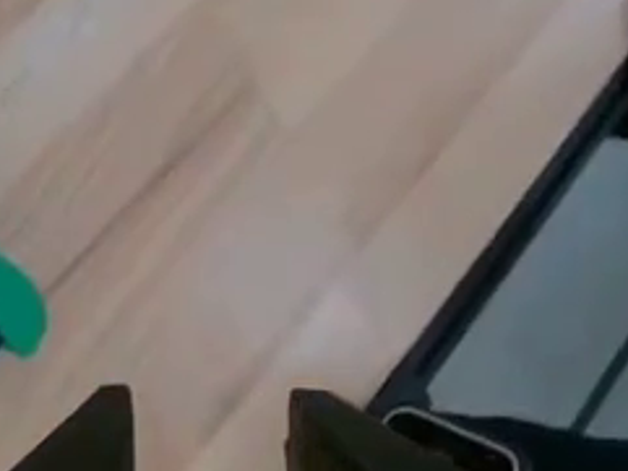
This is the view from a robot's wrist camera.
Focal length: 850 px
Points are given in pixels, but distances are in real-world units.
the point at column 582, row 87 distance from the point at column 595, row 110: 1.3 centimeters
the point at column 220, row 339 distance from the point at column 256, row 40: 7.7 centimeters
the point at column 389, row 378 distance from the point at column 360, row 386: 1.3 centimeters
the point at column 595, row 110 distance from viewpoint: 34.1 centimeters
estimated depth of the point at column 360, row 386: 26.7 centimeters
